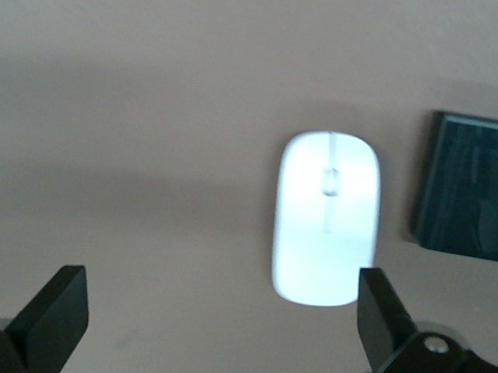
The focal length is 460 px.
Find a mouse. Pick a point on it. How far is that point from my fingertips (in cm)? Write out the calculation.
Where the fingertips would meet: at (222, 295), depth ≈ 16.4 cm
Mouse: at (328, 184), depth ≈ 26.4 cm
Forward = object depth - fingertip depth = 26.4 - 16.4 = 10.0 cm
Right of the fingertips ≈ 5.4 cm
Down from the fingertips ≈ -2.6 cm
Straight-line distance = √(forward² + right² + down²) = √(10.0² + 5.4² + (-2.6)²) = 11.7 cm
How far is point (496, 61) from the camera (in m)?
0.27
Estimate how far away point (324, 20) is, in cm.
27.3
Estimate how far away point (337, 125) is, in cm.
28.3
